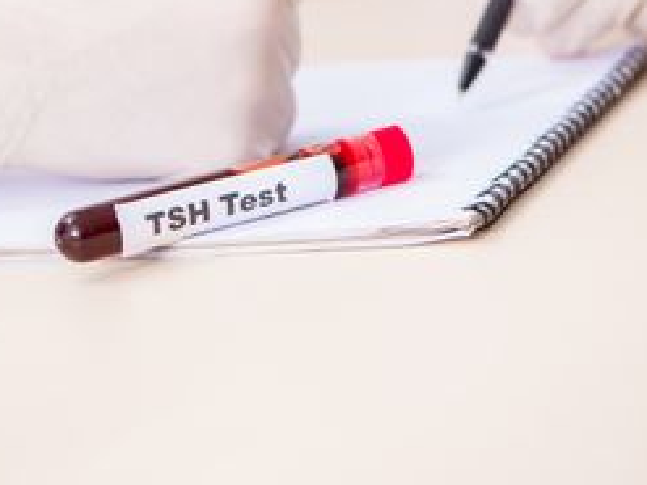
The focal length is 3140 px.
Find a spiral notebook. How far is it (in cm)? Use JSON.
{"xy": [331, 100], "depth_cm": 81.1}
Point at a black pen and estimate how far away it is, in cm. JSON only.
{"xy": [499, 9], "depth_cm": 83.1}
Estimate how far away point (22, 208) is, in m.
0.75
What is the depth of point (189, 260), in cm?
70.4
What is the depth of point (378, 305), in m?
0.67
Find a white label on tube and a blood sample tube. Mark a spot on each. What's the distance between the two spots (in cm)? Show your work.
White label on tube: at (223, 203), depth ≈ 71.5 cm
Blood sample tube: at (237, 195), depth ≈ 71.5 cm
Offset in the image plane ≈ 0.3 cm
Depth offset = 71.5 - 71.5 = 0.0 cm
Distance = sqrt(offset in the image plane^2 + depth offset^2) = sqrt(0.3^2 + 0.0^2) = 0.3 cm
